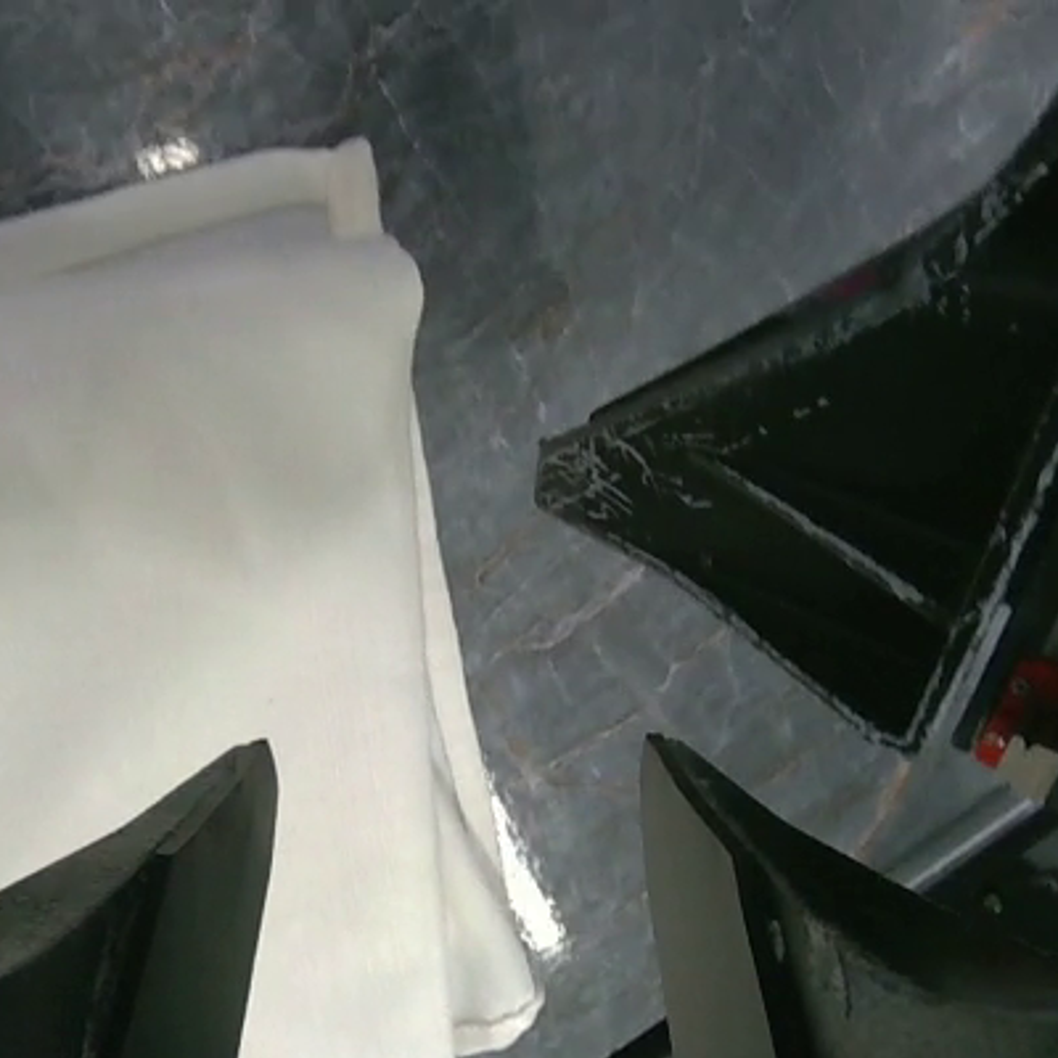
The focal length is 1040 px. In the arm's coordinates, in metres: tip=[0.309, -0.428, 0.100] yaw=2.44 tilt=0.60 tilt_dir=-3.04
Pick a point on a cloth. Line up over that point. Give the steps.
Cloth: at (14, 517)
Spot straight below the gripper: (306, 592)
Gap right in the picture ≈ -0.050 m
Gap up in the picture ≈ 0.022 m
Picture right, in the arm's axes = (cos(yaw), sin(yaw)) = (cos(2.44), sin(2.44)) = (-0.764, 0.645)
Picture up, in the arm's axes = (-sin(yaw), cos(yaw)) = (-0.645, -0.764)
Move = gap right · picture right + gap up · picture up = -0.050 · (-0.764, 0.645) + 0.022 · (-0.645, -0.764) = (0.024, -0.049) m
Target = tip + move = (0.309, -0.428) + (0.024, -0.049) = (0.333, -0.477) m
Length of the move = √(0.024² + (-0.049)²) = 0.055 m
Lined up already (within 0.02 m)? 0.055 ≥ 0.02, so no
